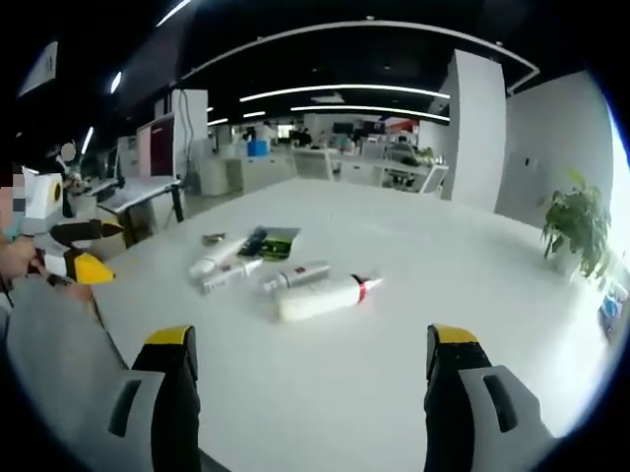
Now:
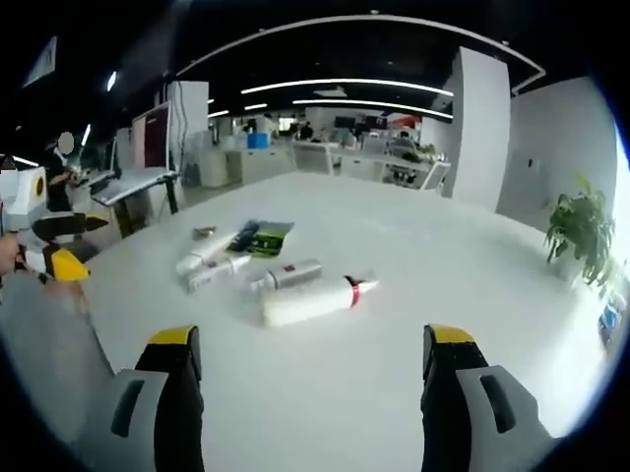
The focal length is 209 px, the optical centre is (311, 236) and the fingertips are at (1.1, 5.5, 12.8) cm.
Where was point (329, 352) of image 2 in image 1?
[339, 345]
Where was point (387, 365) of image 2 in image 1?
[393, 357]
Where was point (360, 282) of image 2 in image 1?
[366, 280]
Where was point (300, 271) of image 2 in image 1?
[310, 272]
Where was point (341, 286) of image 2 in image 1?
[348, 284]
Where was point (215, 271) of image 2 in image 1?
[228, 275]
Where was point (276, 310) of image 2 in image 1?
[290, 308]
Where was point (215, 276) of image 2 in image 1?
[228, 279]
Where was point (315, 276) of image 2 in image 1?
[323, 276]
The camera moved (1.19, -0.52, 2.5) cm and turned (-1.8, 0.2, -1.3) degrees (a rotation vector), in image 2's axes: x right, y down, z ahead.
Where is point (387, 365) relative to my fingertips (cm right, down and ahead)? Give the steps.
Same point in image 1: (393, 357)
Lens distortion: too large to triangulate
Estimated depth ≈ 19.6 cm
Right of the camera ≈ 8.8 cm
Down from the camera ≈ 14.9 cm
Offset = (right, down, depth) - fingertips = (8.8, 14.9, 19.6) - (1.1, 5.5, 12.8) = (7.7, 9.4, 6.8) cm
Between the fingers? no
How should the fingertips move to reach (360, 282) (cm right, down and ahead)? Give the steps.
Same point in image 1: (366, 280)
Lens distortion: small
Corrected for the turn = (366, 280) rotated by (1.8, -0.2, 1.3) degrees = (364, 274)
Disparity in y = 274 - 282 = -8 px, too small to triangulate
Estimated depth ≈ 28.5 cm
Right of the camera ≈ 7.0 cm
Down from the camera ≈ 6.6 cm
Offset = (right, down, depth) - fingertips = (7.0, 6.6, 28.5) - (1.1, 5.5, 12.8) = (5.9, 1.1, 15.7) cm
Between the fingers? no
